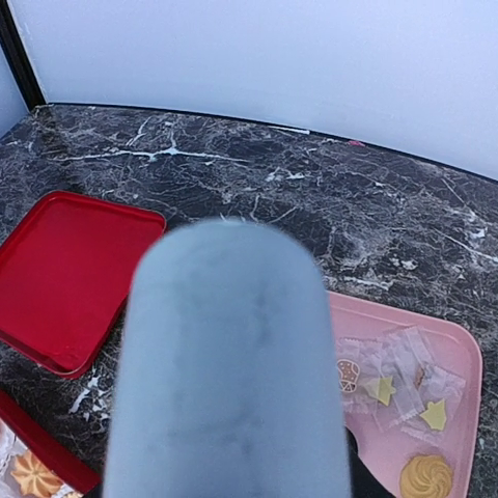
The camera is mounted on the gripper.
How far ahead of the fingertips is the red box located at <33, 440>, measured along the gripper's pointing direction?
5.3 centimetres.
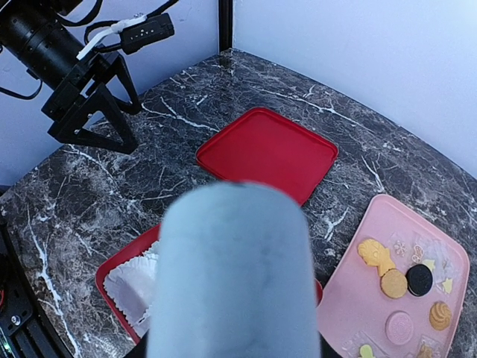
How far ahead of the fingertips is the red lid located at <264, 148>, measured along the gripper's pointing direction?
34.5 centimetres.
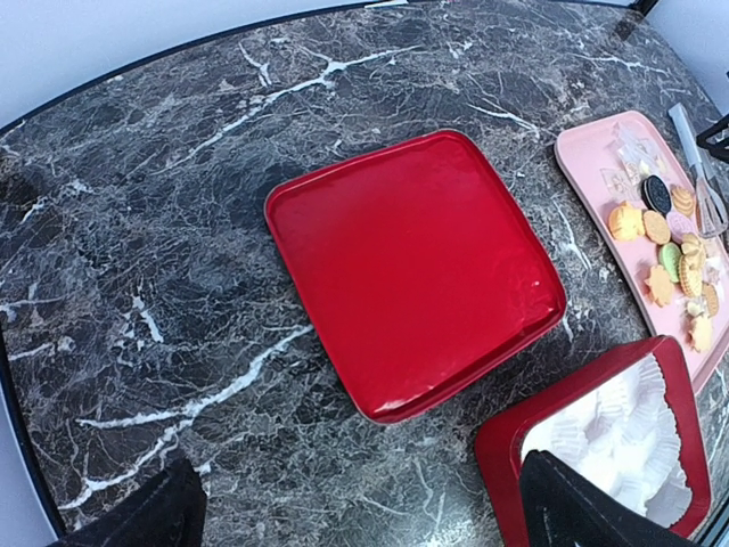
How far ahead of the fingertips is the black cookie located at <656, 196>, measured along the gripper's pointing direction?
28.3 centimetres.
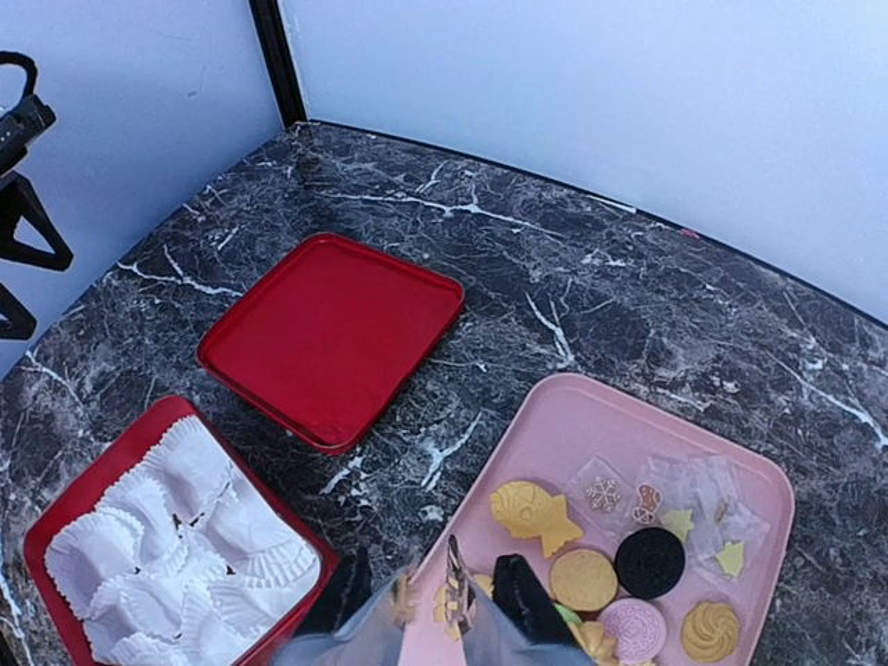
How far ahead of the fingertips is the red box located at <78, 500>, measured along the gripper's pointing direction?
12.9 centimetres.
